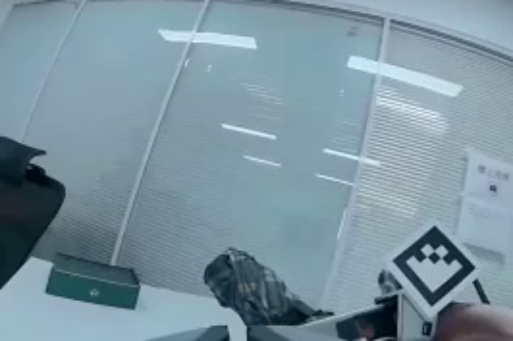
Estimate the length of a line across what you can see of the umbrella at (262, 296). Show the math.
Physical span ≈ 5.9 cm
Opposite edges: (244, 321), (278, 276)
Span in the image = √((278 - 244)² + (321 - 276)²) = 56 px
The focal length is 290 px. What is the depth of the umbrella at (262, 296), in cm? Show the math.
Depth = focal length · physical span / span in the image = 290 · 5.9 / 56 = 30.6 cm
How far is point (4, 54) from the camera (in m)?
1.959
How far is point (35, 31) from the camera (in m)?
1.924
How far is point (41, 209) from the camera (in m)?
0.888
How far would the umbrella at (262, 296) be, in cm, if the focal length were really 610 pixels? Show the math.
Depth = focal length · physical span / span in the image = 610 · 5.9 / 56 = 64.3 cm
